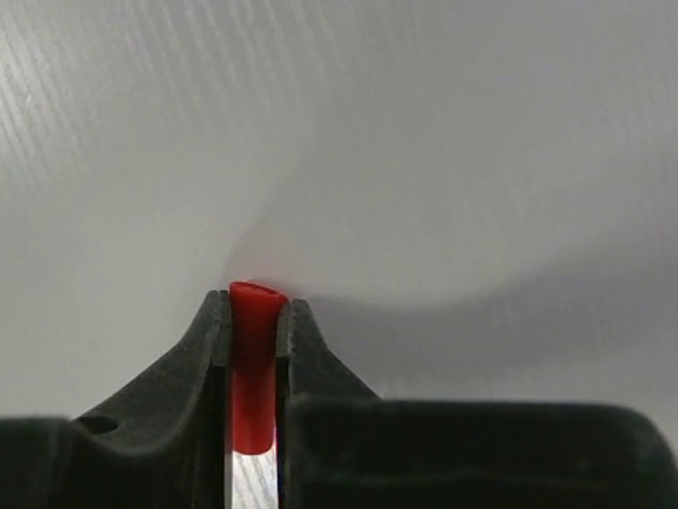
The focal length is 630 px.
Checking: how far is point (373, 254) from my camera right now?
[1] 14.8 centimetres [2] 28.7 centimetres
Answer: 1
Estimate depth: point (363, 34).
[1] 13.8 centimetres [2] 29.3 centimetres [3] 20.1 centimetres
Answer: 1
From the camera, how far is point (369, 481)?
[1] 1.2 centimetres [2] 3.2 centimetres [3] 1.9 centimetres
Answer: 2
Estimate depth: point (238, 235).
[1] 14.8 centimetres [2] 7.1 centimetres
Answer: 1
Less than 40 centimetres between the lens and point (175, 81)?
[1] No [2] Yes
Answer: 2
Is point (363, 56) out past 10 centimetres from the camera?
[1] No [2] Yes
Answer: 2
